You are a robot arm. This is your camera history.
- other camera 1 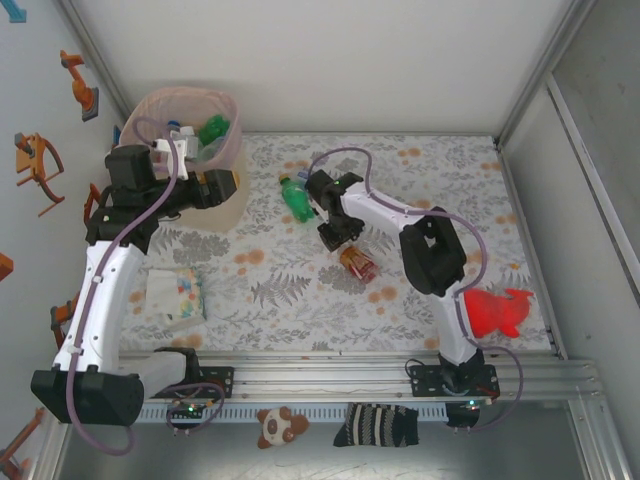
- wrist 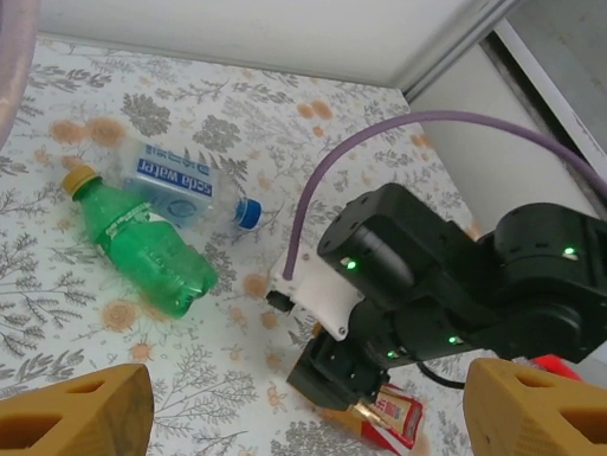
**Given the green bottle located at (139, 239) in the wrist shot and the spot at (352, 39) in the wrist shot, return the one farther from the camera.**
The spot at (352, 39) in the wrist shot

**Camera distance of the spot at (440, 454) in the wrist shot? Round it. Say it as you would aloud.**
Fifty-four centimetres

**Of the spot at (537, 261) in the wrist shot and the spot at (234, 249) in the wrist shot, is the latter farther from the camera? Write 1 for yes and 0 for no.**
1

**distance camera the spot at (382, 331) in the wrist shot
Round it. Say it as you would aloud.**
Thirty-four centimetres

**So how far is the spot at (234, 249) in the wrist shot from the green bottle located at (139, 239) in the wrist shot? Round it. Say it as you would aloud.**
Fourteen centimetres

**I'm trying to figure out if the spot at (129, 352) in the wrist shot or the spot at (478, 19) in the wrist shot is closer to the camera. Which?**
The spot at (129, 352) in the wrist shot

